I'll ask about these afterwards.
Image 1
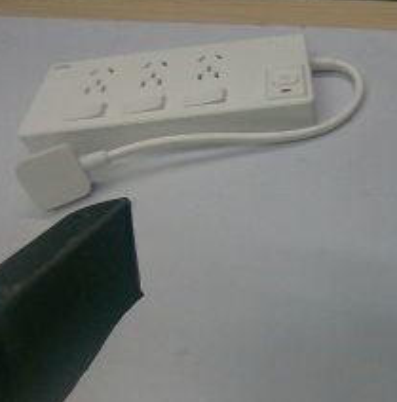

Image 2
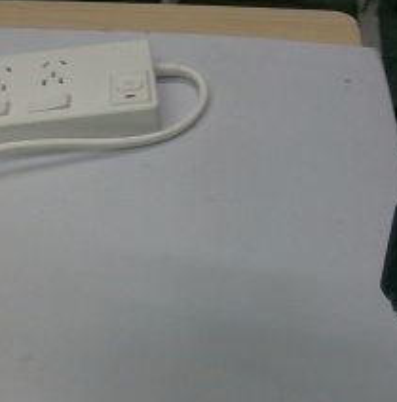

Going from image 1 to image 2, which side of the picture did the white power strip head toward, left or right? left
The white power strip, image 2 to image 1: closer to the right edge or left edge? right edge
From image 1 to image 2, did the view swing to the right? yes
